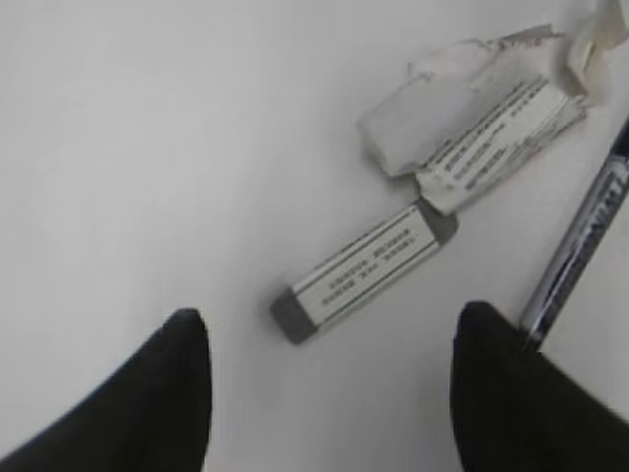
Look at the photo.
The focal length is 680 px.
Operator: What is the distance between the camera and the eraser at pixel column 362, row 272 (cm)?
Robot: 20.3 cm
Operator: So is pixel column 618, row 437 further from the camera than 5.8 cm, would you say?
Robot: Yes
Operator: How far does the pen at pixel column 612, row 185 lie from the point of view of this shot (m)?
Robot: 0.215 m
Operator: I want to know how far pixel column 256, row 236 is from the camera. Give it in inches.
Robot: 8.2 in
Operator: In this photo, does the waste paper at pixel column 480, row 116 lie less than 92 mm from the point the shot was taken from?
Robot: No
